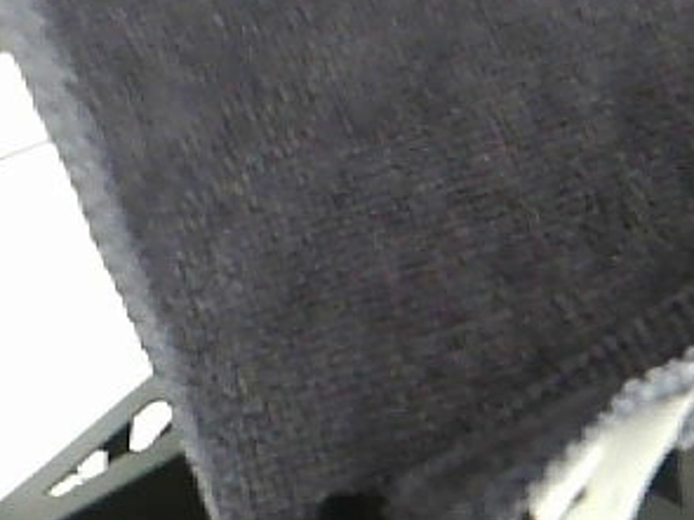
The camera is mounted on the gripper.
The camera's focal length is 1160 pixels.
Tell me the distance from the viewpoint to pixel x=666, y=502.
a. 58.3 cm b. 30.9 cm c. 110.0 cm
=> b
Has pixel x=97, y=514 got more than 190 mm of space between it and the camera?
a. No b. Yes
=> b
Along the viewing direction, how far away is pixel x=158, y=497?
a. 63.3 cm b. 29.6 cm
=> b
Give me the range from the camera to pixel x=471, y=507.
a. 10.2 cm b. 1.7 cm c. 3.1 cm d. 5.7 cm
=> a
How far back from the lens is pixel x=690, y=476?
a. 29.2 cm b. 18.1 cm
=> a
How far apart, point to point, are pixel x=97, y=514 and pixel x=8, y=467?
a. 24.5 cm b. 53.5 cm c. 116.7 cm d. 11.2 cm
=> a
